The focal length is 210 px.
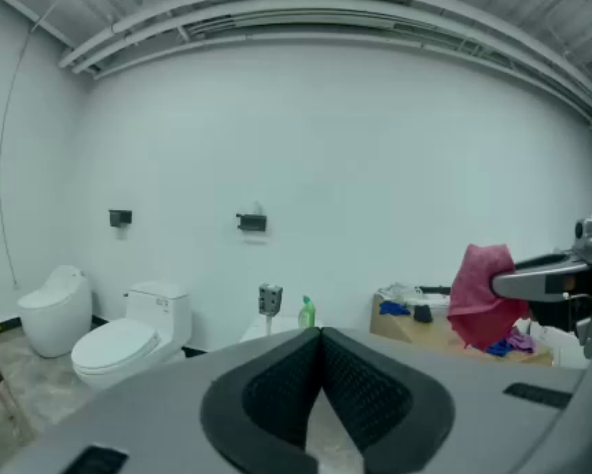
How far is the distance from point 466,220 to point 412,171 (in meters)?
0.53

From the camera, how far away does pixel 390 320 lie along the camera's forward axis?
0.91m

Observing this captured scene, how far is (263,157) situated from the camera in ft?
4.30

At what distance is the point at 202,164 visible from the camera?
1372 millimetres

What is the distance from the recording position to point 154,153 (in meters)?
1.43

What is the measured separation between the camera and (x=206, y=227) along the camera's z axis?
137.9 centimetres

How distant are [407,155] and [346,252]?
76.3 centimetres

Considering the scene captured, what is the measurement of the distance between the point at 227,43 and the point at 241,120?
849 millimetres

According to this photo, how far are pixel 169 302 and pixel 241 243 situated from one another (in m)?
0.56

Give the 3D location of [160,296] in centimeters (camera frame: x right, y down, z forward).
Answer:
(-80.1, 34.7, 111.1)

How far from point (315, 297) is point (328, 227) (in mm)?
456

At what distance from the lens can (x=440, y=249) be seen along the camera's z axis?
118.6cm

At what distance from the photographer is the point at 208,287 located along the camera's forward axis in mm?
1388

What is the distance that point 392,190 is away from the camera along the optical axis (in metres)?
1.21

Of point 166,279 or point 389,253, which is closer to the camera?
point 389,253

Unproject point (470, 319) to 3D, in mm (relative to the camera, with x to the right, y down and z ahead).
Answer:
(195, 98, 180)

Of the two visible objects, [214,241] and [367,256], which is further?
[214,241]

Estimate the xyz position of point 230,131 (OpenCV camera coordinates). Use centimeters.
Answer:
(-47.5, -73.3, 133.9)

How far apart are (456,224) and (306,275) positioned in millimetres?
1083

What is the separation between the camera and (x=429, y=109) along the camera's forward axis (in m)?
1.16

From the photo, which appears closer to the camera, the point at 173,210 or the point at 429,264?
the point at 429,264
